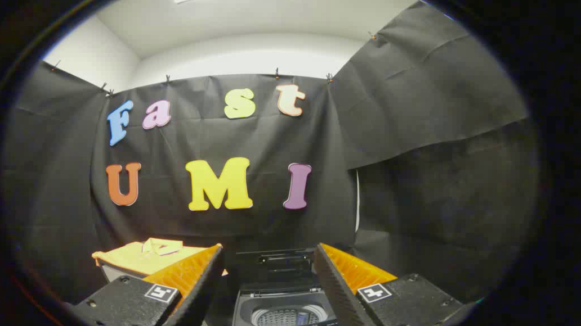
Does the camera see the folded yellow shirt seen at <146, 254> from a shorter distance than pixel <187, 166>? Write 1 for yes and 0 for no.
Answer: 1
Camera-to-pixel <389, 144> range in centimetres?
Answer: 69.0
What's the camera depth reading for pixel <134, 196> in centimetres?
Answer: 77.7
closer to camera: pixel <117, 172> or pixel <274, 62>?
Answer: pixel <117, 172>
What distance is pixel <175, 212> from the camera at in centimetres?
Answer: 84.8
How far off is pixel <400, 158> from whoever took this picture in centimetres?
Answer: 71.9
